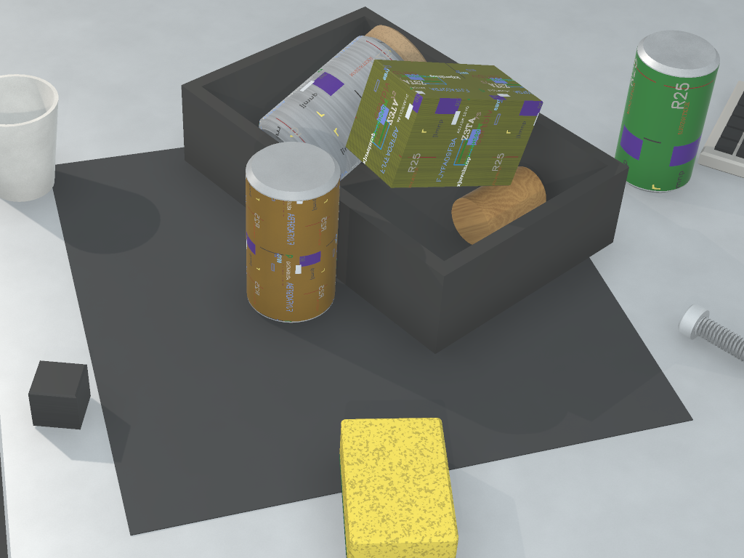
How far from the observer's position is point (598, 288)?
1.080 m

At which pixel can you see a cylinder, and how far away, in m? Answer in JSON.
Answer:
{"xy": [497, 205], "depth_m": 1.086}

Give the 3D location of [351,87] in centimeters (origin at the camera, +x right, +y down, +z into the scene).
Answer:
(-1.6, -14.8, 108.2)

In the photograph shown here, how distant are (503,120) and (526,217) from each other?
0.082m

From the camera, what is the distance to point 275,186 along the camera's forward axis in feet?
3.137

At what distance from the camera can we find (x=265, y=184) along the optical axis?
37.67 inches

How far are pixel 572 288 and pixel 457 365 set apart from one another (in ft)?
0.423

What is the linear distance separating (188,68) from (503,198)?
354 mm

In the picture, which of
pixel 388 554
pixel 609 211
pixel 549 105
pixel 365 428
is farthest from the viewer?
pixel 549 105

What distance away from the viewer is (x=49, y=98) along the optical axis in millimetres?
1110

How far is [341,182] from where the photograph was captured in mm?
1158

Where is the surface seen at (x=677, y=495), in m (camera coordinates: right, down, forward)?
(0.202, 0.143, 0.929)

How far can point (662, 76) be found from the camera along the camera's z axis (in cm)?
110.1

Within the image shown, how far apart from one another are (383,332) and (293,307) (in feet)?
0.227

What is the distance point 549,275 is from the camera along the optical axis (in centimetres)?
107.6

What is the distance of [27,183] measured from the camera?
111.0cm

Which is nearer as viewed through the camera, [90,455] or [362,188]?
[90,455]

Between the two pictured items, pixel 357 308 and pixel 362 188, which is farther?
pixel 362 188
